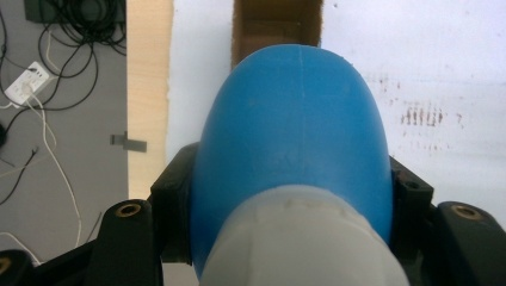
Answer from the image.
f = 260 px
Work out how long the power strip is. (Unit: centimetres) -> 22.0
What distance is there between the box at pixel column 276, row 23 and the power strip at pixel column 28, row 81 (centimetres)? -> 128.0
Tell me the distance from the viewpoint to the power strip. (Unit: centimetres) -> 115.8
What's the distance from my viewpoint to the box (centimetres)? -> 43.5
